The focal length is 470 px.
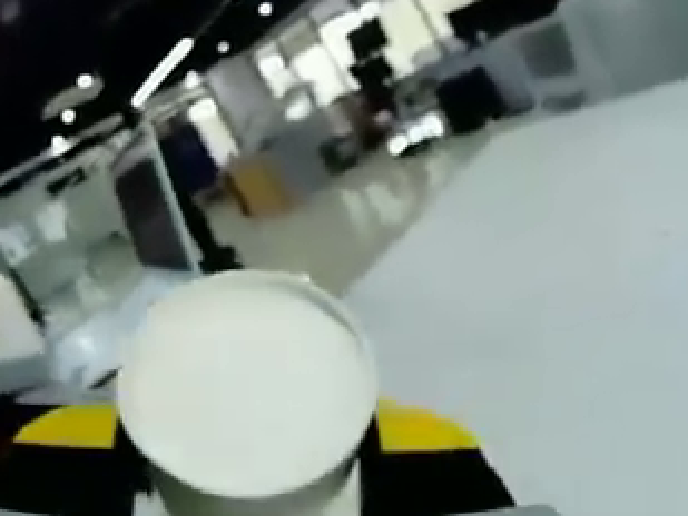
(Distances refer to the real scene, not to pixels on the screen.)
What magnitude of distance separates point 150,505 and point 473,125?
174.74 inches

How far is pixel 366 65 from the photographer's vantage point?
4967mm

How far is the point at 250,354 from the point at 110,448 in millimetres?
34

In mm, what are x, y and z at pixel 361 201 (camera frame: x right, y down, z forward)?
(176, -540, 4543)

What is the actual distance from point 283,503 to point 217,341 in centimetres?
3.7

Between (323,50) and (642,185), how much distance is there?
541.0 centimetres

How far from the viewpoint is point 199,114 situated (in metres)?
5.609

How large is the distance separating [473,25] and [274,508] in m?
5.289

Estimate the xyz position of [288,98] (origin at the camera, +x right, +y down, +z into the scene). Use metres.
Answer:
(-0.652, -1.964, 5.590)

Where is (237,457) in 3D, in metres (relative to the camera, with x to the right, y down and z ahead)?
(-0.018, 0.038, 0.081)

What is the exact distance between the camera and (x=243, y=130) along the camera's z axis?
568.4 centimetres

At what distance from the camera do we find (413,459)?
9.1 centimetres

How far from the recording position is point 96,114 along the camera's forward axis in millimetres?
5228

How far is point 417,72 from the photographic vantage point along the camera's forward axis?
5027 mm

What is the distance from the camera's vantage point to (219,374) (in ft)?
0.297

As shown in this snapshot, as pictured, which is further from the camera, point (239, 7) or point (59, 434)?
point (239, 7)

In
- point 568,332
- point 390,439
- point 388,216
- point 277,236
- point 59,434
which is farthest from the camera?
point 277,236

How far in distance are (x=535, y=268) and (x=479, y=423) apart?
0.256 meters

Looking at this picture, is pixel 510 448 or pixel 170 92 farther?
pixel 170 92

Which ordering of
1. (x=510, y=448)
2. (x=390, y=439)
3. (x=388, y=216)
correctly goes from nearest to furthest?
(x=390, y=439), (x=510, y=448), (x=388, y=216)

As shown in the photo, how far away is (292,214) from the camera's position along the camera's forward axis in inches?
206.64

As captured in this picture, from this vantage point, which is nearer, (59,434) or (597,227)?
(59,434)

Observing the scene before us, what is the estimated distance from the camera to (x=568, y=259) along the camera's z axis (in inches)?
22.04
